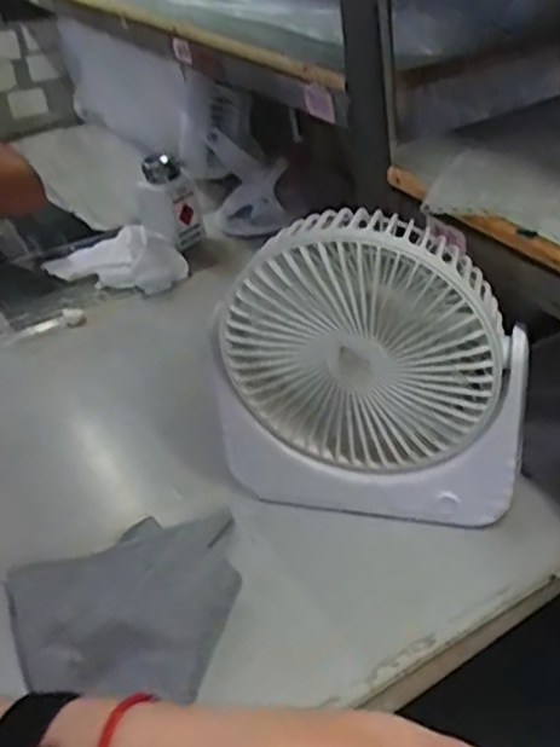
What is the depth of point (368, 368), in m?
0.454
